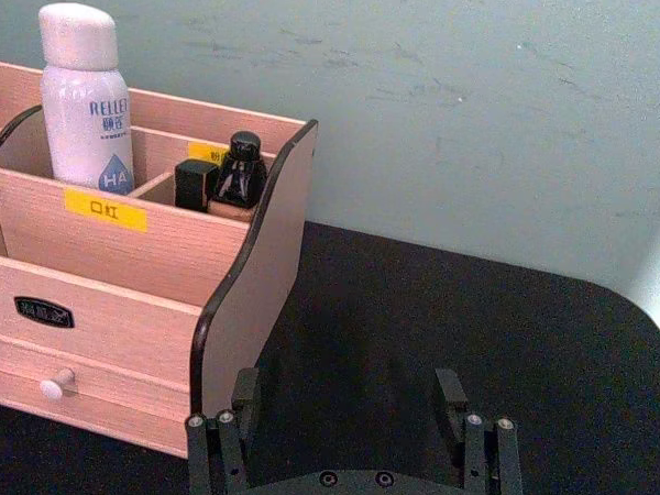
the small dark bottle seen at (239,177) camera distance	0.240m.
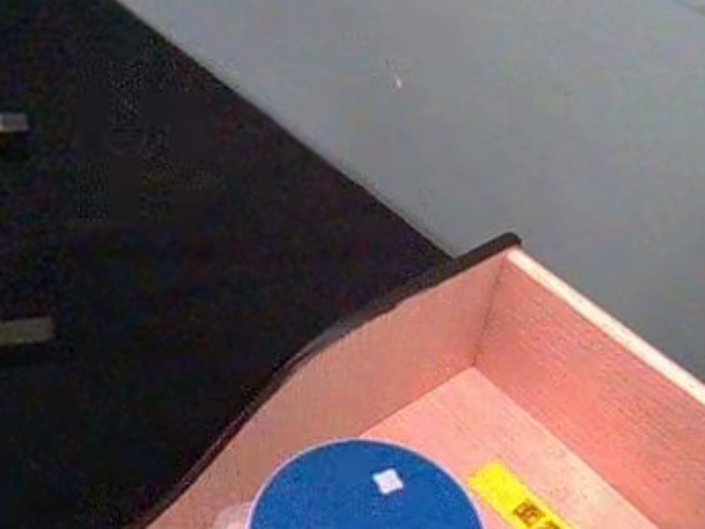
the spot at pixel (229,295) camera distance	0.426m.
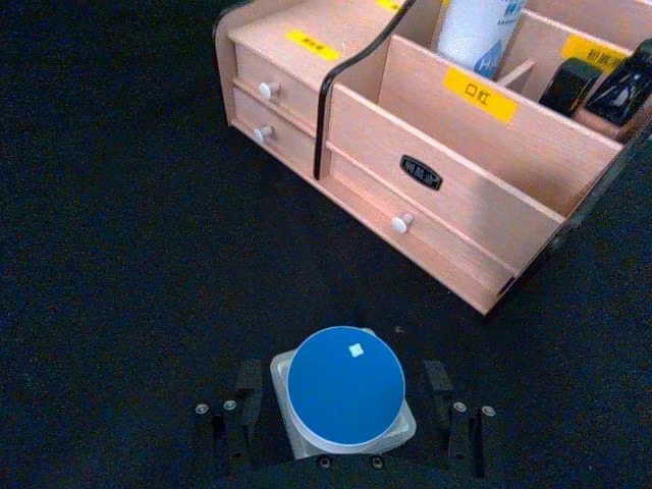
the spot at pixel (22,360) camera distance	0.235m.
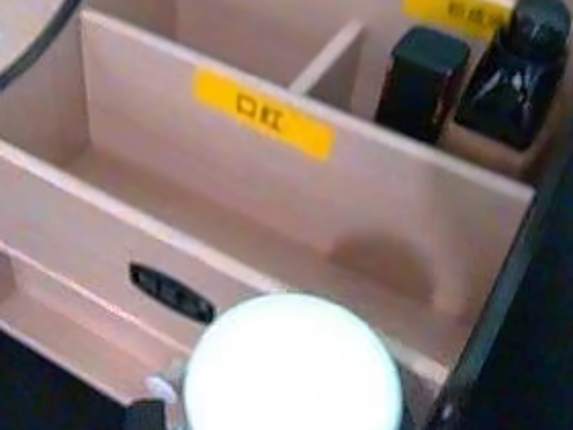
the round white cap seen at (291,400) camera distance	0.122m.
